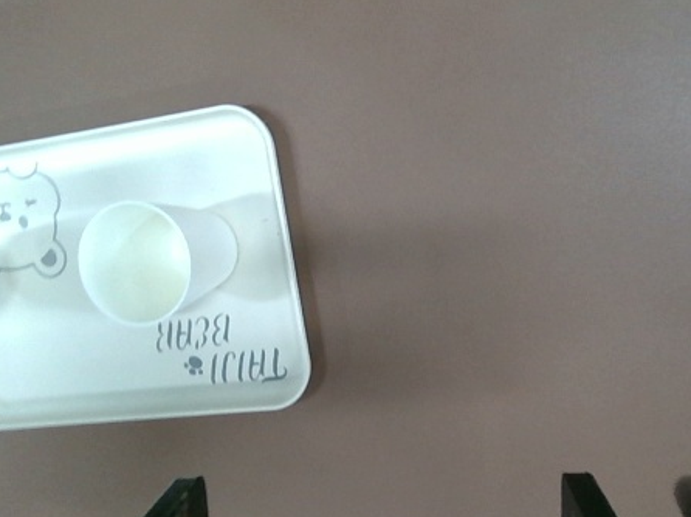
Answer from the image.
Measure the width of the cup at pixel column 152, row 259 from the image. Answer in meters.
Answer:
Roughly 0.097 meters.
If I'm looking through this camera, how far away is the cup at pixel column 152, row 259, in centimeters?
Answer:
Estimated at 42.5 centimeters.
